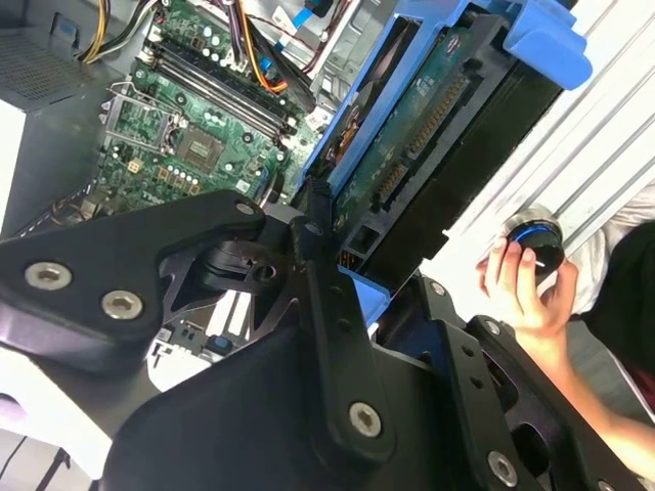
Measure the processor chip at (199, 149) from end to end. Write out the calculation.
Actual span ≈ 4.0 cm
Opposite edges: (182, 141), (217, 158)
Span in pixels = √((217 − 182)² + (158 − 141)²) = 39 px
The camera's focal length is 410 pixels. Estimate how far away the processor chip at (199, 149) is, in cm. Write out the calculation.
Depth = focal length × actual span ÷ span in pixels = 410 × 4.0 ÷ 39 = 42.1 cm
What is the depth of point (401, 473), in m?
0.06
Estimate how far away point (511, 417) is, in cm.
10.0
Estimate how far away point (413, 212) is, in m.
0.11
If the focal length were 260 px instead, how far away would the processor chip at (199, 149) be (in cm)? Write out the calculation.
Depth = focal length × actual span ÷ span in pixels = 260 × 4.0 ÷ 39 = 26.7 cm
